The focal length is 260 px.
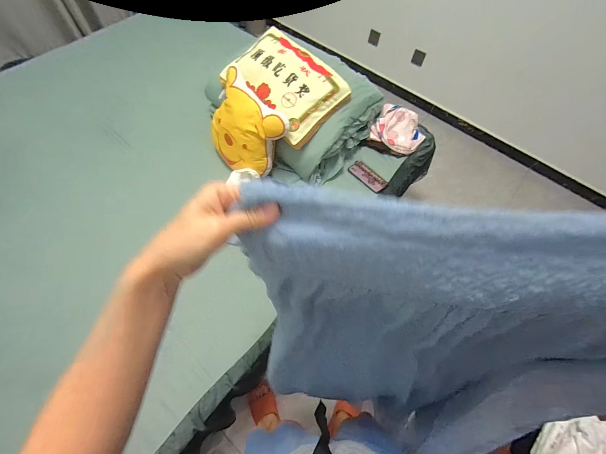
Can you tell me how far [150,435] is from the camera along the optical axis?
679 mm

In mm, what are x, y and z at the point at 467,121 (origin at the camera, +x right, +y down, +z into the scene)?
(1347, -865, 2174)

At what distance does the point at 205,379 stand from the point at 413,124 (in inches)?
49.33

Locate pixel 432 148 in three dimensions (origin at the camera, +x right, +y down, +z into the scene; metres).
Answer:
(0.602, -0.366, 1.236)

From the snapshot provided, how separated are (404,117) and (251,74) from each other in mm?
680

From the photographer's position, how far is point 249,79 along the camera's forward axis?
1.002 metres

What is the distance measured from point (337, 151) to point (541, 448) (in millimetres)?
1070

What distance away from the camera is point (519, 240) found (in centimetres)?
20.6

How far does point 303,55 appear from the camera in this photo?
3.240 feet

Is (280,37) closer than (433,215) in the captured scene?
No

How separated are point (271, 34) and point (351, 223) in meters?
1.161

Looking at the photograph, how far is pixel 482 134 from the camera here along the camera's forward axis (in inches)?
84.13

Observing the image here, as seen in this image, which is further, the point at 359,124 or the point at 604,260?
the point at 359,124

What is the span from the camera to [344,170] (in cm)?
111.1

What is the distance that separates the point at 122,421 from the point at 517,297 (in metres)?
0.372

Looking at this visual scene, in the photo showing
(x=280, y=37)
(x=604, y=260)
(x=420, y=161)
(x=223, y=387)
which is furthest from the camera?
(x=420, y=161)

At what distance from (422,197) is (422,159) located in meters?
0.615

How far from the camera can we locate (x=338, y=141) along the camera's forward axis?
3.312ft

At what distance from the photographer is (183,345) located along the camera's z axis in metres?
0.742

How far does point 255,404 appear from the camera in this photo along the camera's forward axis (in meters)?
1.170

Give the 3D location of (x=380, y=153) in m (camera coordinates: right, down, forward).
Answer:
(0.337, -0.318, 1.152)

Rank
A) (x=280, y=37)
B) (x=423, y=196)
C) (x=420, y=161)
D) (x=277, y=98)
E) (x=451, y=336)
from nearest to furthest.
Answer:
(x=451, y=336) < (x=277, y=98) < (x=280, y=37) < (x=420, y=161) < (x=423, y=196)
